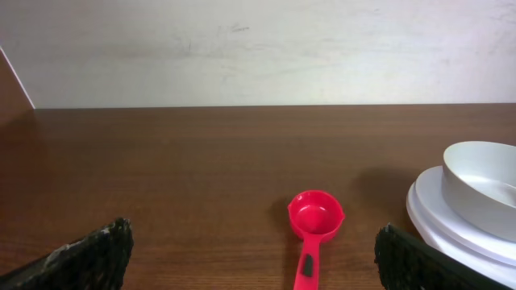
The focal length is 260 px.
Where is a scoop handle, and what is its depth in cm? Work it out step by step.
Pixel: (307, 274)
Opposite edges: (298, 262), (318, 263)
Apparent span = √((318 - 298)² + (263 - 262)²) = 20 px
True span ≈ 1.9 cm
Distance from the camera = focal length · true span / apparent span = 260 · 1.9 / 20 = 24.7 cm
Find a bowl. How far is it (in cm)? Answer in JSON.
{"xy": [479, 168], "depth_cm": 30.5}
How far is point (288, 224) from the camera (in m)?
0.308
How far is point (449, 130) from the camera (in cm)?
49.7
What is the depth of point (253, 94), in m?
0.611
